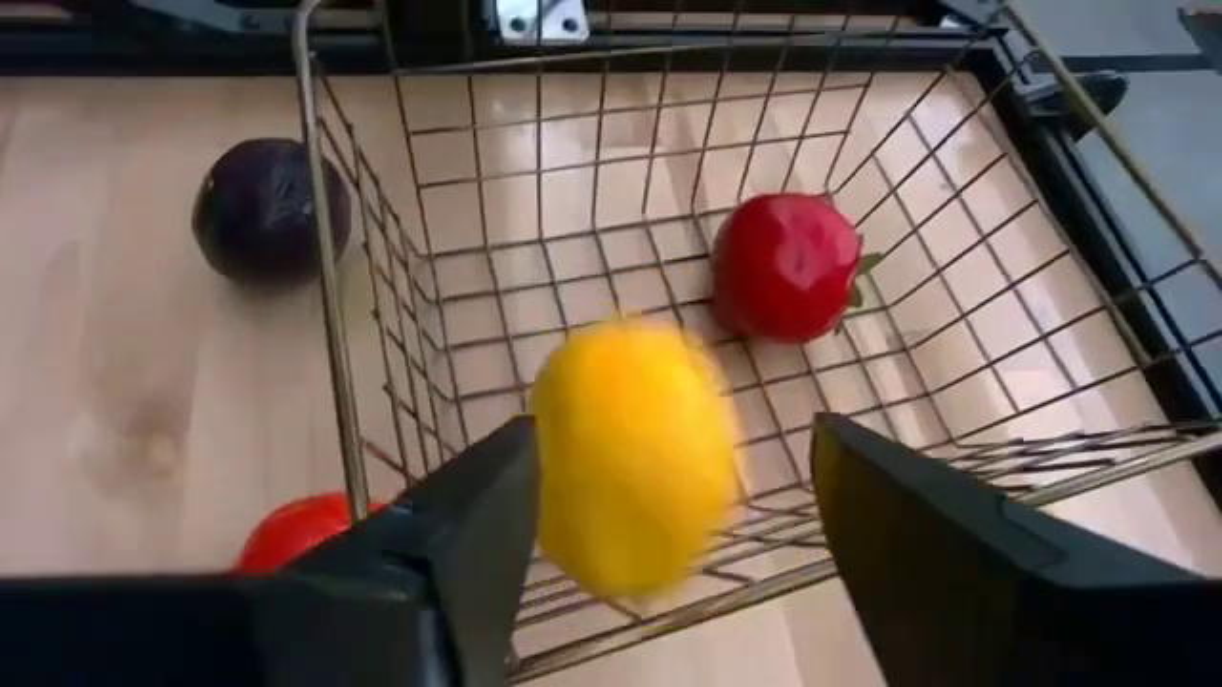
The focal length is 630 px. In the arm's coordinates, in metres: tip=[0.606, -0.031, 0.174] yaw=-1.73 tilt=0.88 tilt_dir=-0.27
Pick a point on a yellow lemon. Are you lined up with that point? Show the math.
Yellow lemon: pixel (634, 483)
Where the gripper would land, going straight down: (654, 476)
Offset right in the image ≈ -0.003 m
Offset up in the image ≈ -0.001 m
Image right, in the arm's axes = (cos(yaw), sin(yaw)) = (cos(-1.73), sin(-1.73)) = (-0.159, -0.987)
Image up, in the arm's axes = (-sin(yaw), cos(yaw)) = (0.987, -0.159)
Move = offset right × image right + offset up × image up = -0.003 × (-0.159, -0.987) + (-0.001) × (0.987, -0.159) = (-0.001, 0.003) m
Target = tip + move = (0.606, -0.031) + (-0.001, 0.003) = (0.605, -0.028) m
Length of the move = √((-0.001)² + 0.003²) = 0.003 m
Lined up (within 0.02 m)? 0.003 < 0.02, so yes
